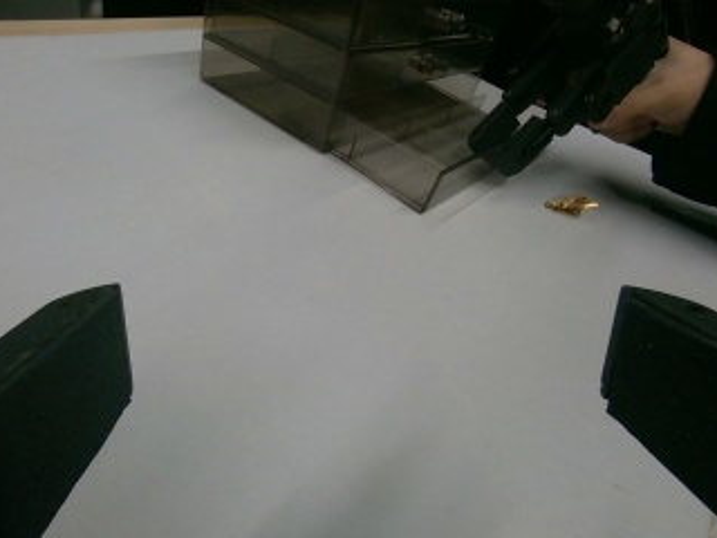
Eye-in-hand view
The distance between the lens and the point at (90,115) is 11.4 inches.
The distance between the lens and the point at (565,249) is 12.8 inches.
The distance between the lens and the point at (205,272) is 8.5 inches.
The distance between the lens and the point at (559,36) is 14.0 inches.
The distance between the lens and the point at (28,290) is 7.1 inches.
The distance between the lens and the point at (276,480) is 6.0 inches.
